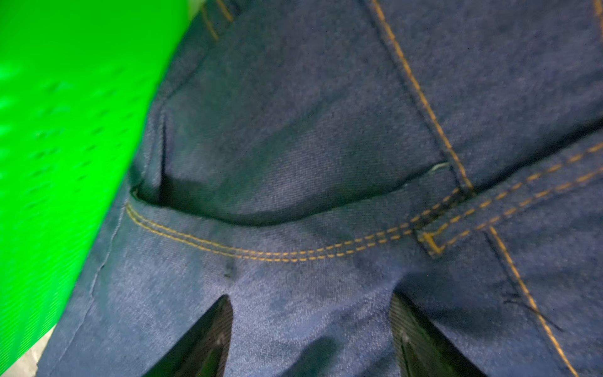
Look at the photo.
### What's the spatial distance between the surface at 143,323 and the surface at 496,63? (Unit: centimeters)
23.0

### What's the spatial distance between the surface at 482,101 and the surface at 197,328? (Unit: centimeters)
12.1

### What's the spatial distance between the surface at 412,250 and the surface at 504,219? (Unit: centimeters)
3.4

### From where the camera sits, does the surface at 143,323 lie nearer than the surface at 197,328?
no

